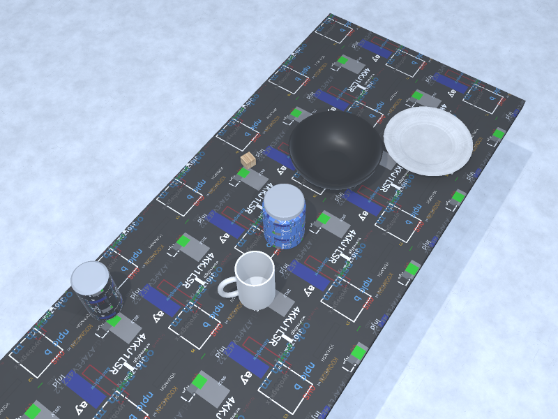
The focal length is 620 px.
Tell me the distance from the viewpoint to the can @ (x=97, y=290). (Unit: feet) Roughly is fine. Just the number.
4

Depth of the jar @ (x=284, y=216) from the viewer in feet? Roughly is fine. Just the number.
4

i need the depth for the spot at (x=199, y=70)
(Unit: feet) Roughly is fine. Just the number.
8

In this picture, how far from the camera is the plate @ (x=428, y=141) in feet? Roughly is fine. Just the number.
5

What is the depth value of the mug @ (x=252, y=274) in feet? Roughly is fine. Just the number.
4

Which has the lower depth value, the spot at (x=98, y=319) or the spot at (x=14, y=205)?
spot at (x=98, y=319)

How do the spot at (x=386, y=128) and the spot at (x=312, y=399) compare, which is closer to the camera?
spot at (x=312, y=399)

